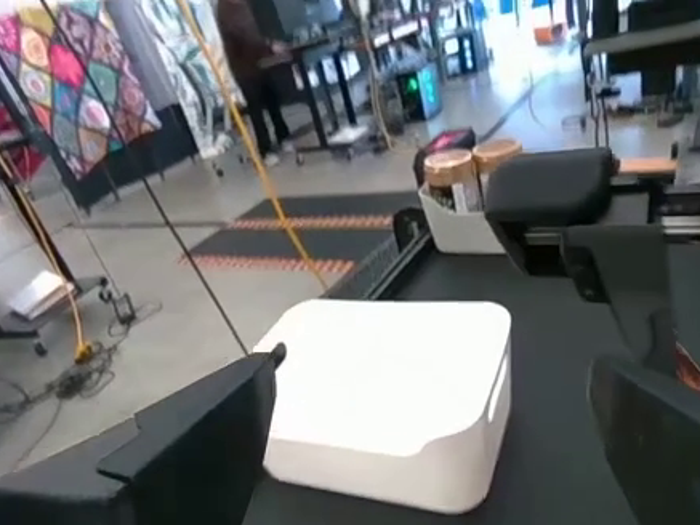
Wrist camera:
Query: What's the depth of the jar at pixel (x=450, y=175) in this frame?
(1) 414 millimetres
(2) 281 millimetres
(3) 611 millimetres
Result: (3)
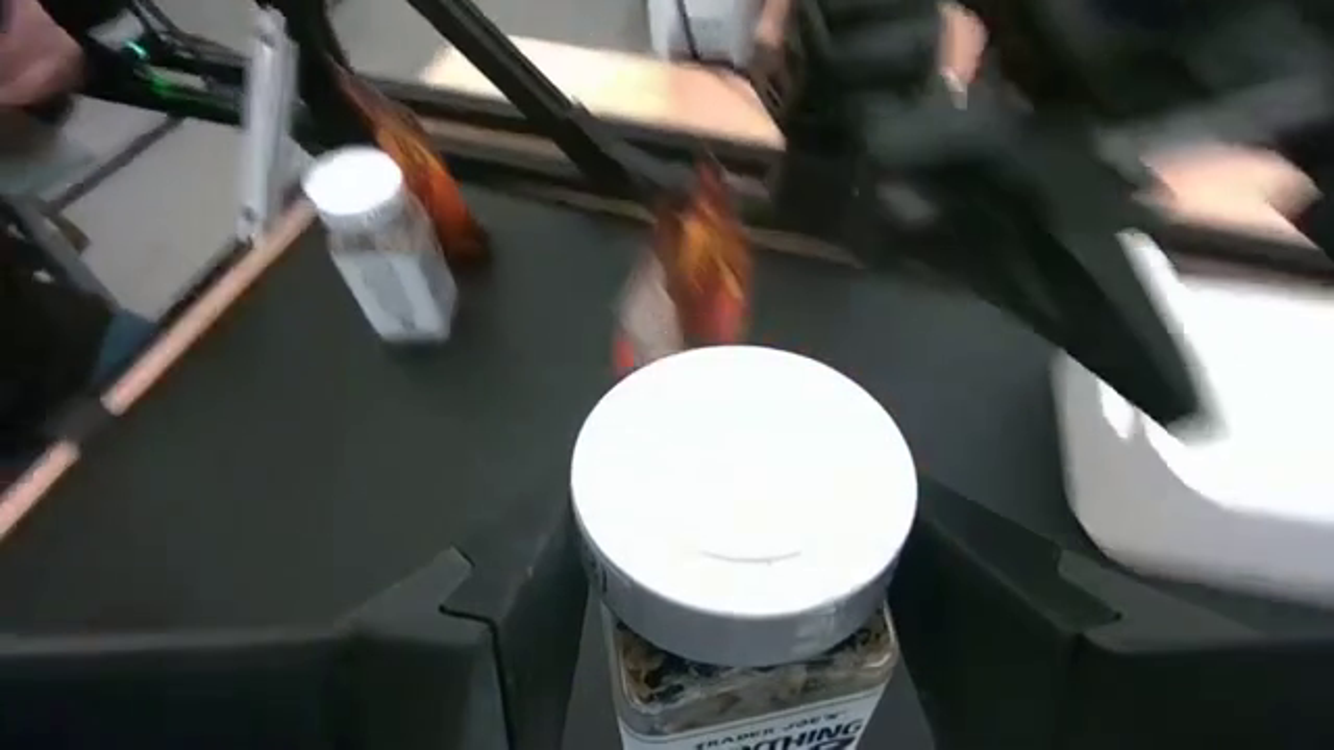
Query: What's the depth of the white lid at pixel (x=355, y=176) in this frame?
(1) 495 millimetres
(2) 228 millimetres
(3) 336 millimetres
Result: (3)
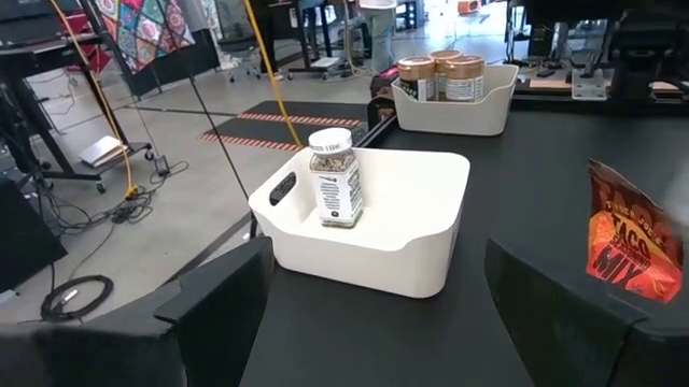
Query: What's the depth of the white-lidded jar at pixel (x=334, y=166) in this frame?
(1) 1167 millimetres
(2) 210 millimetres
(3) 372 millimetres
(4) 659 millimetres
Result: (3)
